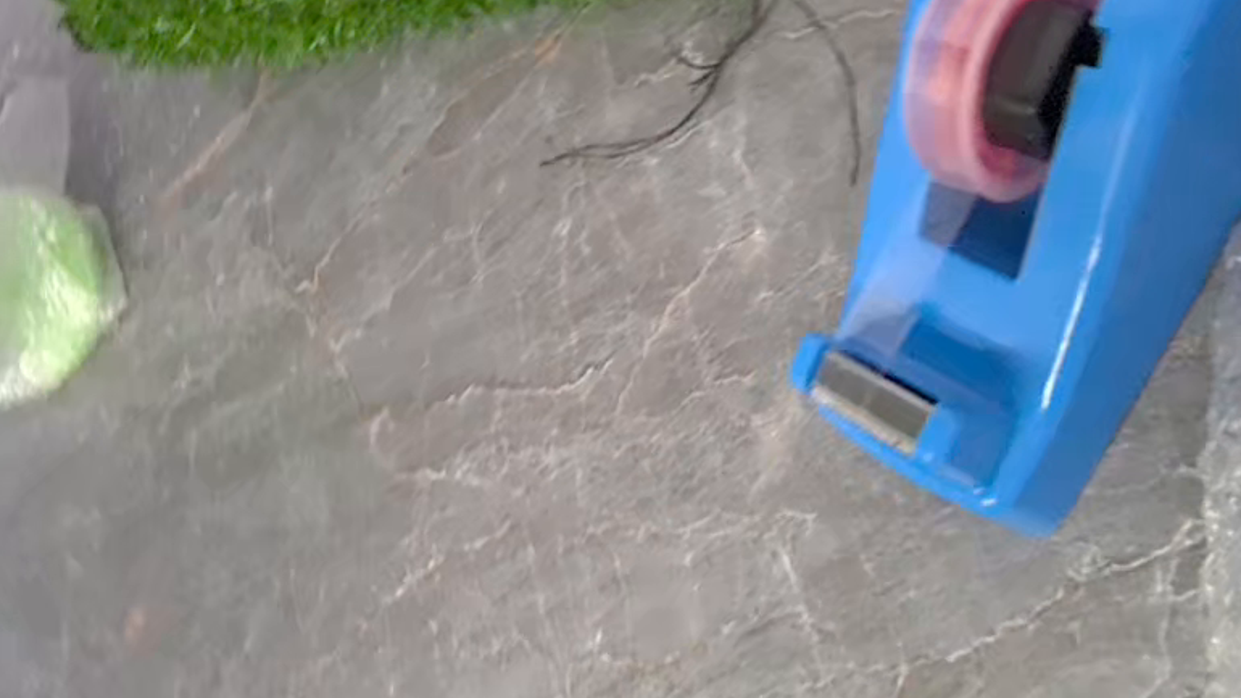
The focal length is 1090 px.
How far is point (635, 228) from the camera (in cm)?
29.6
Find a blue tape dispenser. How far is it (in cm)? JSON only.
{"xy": [1125, 13], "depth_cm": 17.1}
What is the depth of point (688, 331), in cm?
27.9
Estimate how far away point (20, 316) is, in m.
0.46
